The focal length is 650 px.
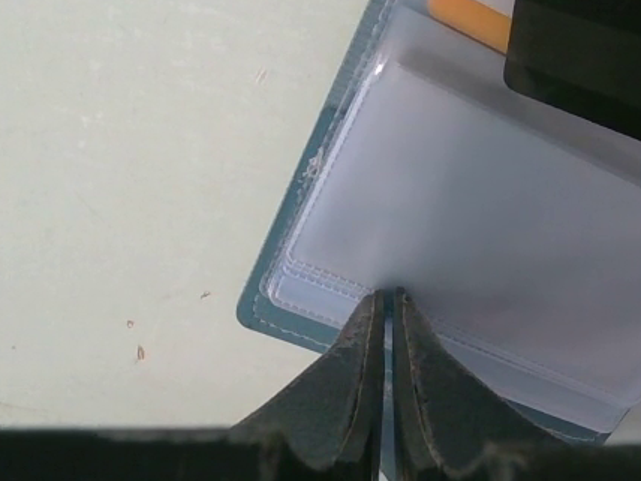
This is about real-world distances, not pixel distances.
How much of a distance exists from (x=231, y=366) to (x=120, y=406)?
3.3 cm

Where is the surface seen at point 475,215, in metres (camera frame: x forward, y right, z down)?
(0.133, 0.033, -0.005)

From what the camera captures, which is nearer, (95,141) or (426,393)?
(426,393)

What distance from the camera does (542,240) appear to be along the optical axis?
0.13 metres

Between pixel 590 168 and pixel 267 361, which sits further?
pixel 267 361

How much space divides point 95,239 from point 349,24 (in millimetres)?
76

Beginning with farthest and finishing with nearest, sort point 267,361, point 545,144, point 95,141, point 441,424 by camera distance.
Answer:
point 267,361 → point 95,141 → point 545,144 → point 441,424

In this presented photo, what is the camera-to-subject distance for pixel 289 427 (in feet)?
0.25

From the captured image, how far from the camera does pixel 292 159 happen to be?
0.467 ft

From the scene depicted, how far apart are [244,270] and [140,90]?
46 millimetres

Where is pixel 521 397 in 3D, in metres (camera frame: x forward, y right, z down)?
(0.156, 0.050, 0.039)

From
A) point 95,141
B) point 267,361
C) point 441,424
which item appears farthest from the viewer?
point 267,361

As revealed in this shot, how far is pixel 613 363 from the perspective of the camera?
0.15 m

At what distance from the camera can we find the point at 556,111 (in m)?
0.12

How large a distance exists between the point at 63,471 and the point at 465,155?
0.347ft

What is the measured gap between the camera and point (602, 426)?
15.8 cm

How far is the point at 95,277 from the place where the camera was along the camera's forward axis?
15.9 cm

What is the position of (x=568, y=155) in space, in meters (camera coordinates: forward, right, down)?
(0.124, 0.050, -0.017)

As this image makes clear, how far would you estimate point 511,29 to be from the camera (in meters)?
0.11

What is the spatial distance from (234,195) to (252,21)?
0.125 ft

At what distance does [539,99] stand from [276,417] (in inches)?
3.09

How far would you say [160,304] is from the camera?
0.16 metres

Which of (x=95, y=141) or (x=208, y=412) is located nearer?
(x=95, y=141)
